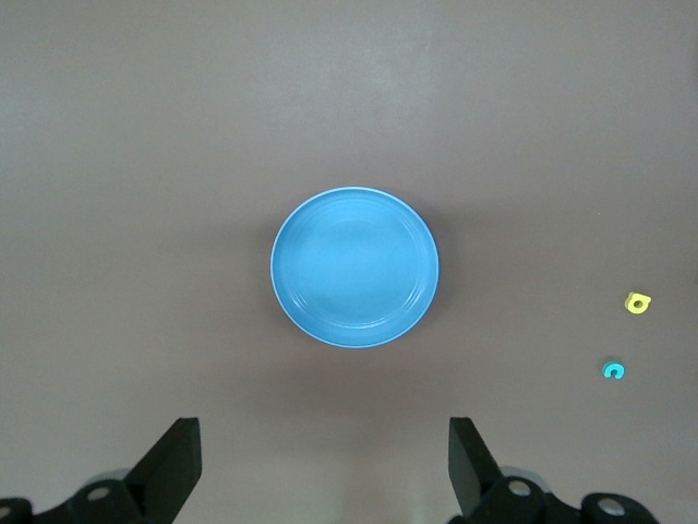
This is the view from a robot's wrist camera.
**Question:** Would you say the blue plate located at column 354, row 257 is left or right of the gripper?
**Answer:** right

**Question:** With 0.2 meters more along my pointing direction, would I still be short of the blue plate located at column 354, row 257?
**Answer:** Yes.

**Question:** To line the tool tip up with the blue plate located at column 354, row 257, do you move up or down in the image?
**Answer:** up

